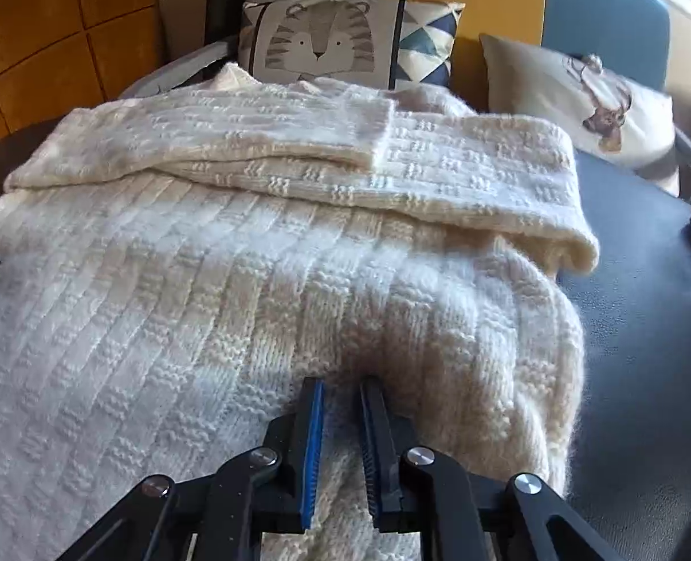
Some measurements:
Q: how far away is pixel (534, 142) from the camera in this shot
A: Approximately 0.201 metres
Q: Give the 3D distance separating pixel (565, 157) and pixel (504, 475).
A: Approximately 0.199 metres
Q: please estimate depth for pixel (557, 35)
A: Approximately 0.547 metres
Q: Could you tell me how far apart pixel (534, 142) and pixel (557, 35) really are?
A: Approximately 0.688 metres
